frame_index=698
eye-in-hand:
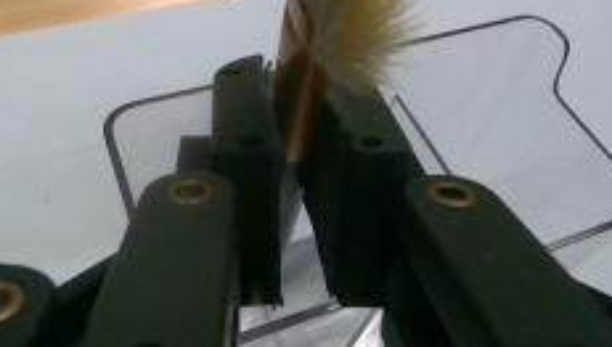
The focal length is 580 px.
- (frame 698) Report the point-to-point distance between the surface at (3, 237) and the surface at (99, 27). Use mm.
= 123
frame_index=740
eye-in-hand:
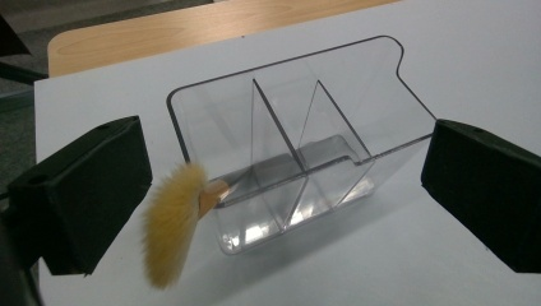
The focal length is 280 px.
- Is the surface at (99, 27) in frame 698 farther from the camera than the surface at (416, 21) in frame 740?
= No.
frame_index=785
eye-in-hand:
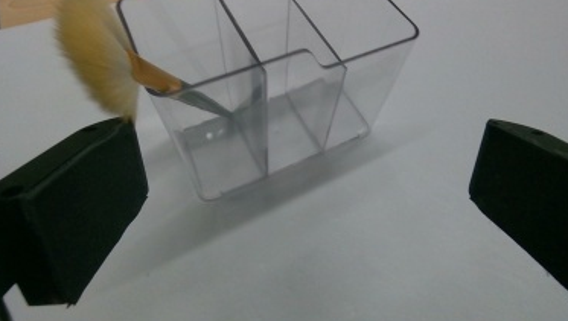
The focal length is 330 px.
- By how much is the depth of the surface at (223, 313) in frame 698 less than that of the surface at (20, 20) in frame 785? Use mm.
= 248
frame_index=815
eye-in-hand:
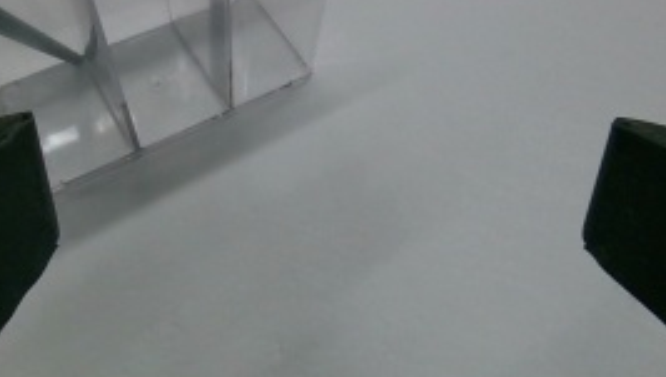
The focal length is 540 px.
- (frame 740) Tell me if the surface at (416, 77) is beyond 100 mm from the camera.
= Yes.
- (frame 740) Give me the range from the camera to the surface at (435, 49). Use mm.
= 312
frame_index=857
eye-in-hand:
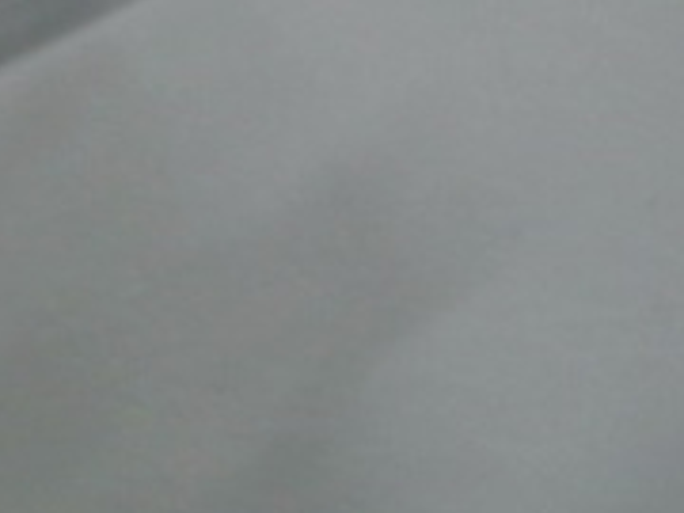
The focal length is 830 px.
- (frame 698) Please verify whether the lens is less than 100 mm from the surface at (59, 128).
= No.
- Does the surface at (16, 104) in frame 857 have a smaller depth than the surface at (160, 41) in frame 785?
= No.
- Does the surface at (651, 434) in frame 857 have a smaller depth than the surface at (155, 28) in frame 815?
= No.
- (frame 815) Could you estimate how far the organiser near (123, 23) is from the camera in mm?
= 149
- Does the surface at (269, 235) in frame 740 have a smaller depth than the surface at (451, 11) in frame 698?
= Yes.
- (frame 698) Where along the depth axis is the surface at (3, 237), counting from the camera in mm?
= 215
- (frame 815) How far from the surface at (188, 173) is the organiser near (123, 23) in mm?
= 73
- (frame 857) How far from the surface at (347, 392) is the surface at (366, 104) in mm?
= 79
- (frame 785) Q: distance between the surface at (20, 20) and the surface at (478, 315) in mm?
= 431
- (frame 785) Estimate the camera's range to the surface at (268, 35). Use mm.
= 194
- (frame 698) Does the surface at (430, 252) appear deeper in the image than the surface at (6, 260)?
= No.
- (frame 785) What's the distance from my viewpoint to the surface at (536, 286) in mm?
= 187
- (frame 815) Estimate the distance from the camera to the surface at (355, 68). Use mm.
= 245
